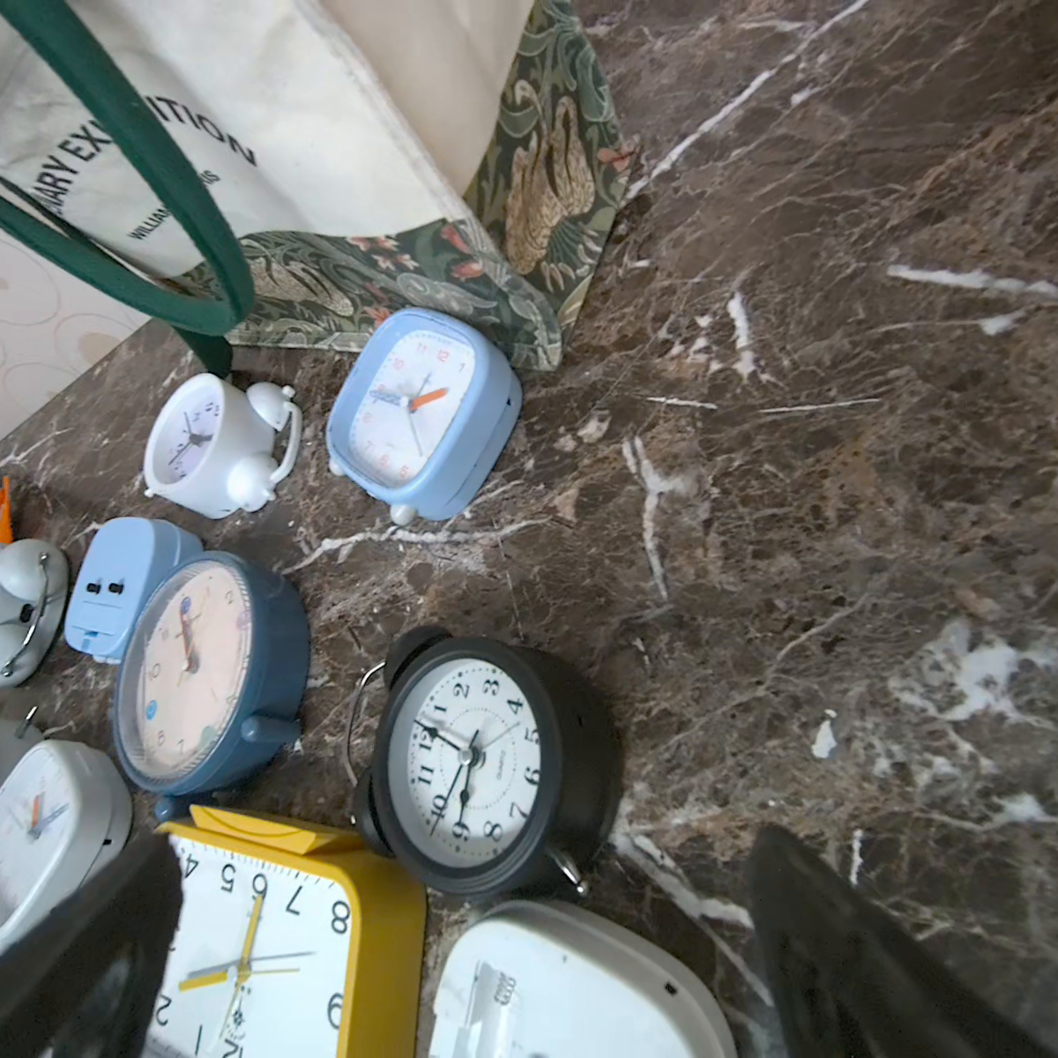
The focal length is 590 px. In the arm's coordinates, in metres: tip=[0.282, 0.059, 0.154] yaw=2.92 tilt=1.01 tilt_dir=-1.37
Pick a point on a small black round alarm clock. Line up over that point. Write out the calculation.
Small black round alarm clock: at (491, 784)
Where the gripper would land: (688, 834)
Error right in the picture ≈ -0.055 m
Error up in the picture ≈ 0.015 m
Picture right, in the arm's axes = (cos(yaw), sin(yaw)) = (cos(2.92), sin(2.92)) = (-0.976, 0.220)
Picture up, in the arm's axes = (-sin(yaw), cos(yaw)) = (-0.220, -0.976)
Move = error right * picture right + error up * picture up = -0.055 * (-0.976, 0.220) + 0.015 * (-0.220, -0.976) = (0.050, -0.027) m
Goal = tip + move = (0.282, 0.059) + (0.050, -0.027) = (0.332, 0.032) m
Distance to move = sqrt(0.050^2 + (-0.027)^2) = 0.057 m
Already lined up (within 0.02 m)? 0.057 >= 0.02, so no
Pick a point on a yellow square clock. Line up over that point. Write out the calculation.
Yellow square clock: at (297, 945)
Where the gripper would land: (688, 834)
Error right in the picture ≈ -0.156 m
Error up in the picture ≈ -0.041 m
Picture right, in the arm's axes = (cos(yaw), sin(yaw)) = (cos(2.92), sin(2.92)) = (-0.976, 0.220)
Picture up, in the arm's axes = (-sin(yaw), cos(yaw)) = (-0.220, -0.976)
Move = error right * picture right + error up * picture up = -0.156 * (-0.976, 0.220) + (-0.041) * (-0.220, -0.976) = (0.161, 0.006) m
Goal = tip + move = (0.282, 0.059) + (0.161, 0.006) = (0.443, 0.065) m
Distance to move = sqrt(0.161^2 + 0.006^2) = 0.161 m
Already lined up (within 0.02 m)? 0.161 >= 0.02, so no
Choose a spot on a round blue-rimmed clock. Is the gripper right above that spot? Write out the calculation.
Round blue-rimmed clock: at (220, 641)
Where the gripper would land: (688, 834)
Error right in the picture ≈ -0.230 m
Error up in the picture ≈ 0.085 m
Picture right, in the arm's axes = (cos(yaw), sin(yaw)) = (cos(2.92), sin(2.92)) = (-0.976, 0.220)
Picture up, in the arm's axes = (-sin(yaw), cos(yaw)) = (-0.220, -0.976)
Move = error right * picture right + error up * picture up = -0.230 * (-0.976, 0.220) + 0.085 * (-0.220, -0.976) = (0.206, -0.134) m
Goal = tip + move = (0.282, 0.059) + (0.206, -0.134) = (0.488, -0.075) m
Distance to move = sqrt(0.206^2 + (-0.134)^2) = 0.246 m
Lined up (within 0.02 m)? 0.246 >= 0.02, so no
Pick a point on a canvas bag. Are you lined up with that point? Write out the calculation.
Canvas bag: at (332, 163)
Where the gripper would land: (688, 834)
Error right in the picture ≈ -0.065 m
Error up in the picture ≈ 0.212 m
Picture right, in the arm's axes = (cos(yaw), sin(yaw)) = (cos(2.92), sin(2.92)) = (-0.976, 0.220)
Picture up, in the arm's axes = (-sin(yaw), cos(yaw)) = (-0.220, -0.976)
Move = error right * picture right + error up * picture up = -0.065 * (-0.976, 0.220) + 0.212 * (-0.220, -0.976) = (0.017, -0.221) m
Goal = tip + move = (0.282, 0.059) + (0.017, -0.221) = (0.299, -0.162) m
Distance to move = sqrt(0.017^2 + (-0.221)^2) = 0.222 m
Lined up (within 0.02 m)? 0.222 >= 0.02, so no
